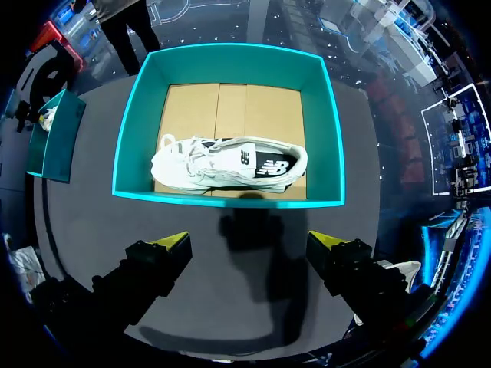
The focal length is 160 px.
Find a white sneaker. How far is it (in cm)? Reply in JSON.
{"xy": [195, 165], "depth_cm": 25.6}
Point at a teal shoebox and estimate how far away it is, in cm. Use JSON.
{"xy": [209, 63], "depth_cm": 28.6}
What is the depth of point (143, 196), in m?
0.197
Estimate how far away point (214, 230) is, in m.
0.335
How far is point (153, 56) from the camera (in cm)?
23.0
